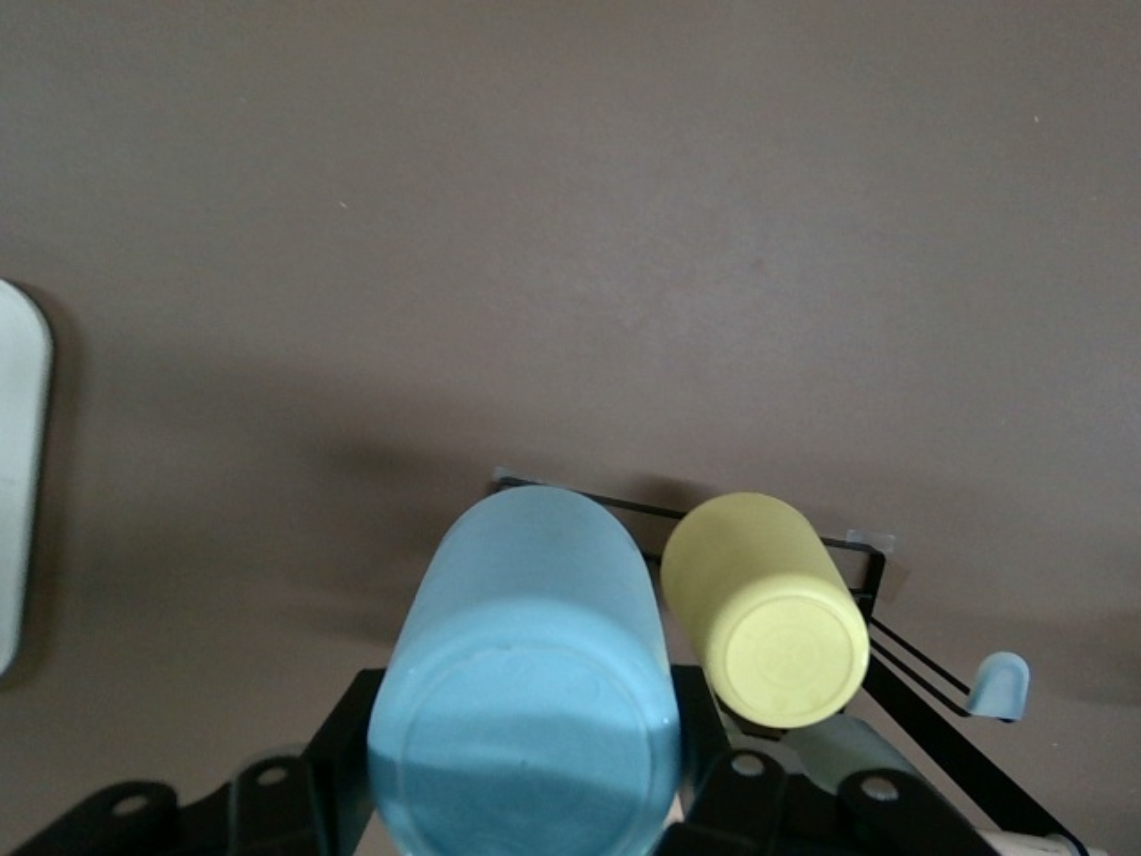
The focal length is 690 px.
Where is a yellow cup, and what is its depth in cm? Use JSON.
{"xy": [767, 609], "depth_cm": 23.3}
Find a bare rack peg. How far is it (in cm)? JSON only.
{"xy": [997, 682], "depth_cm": 26.1}
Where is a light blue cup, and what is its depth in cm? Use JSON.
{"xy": [525, 687], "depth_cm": 12.8}
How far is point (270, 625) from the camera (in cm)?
38.1
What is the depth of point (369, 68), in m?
0.34
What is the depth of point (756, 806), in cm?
10.1
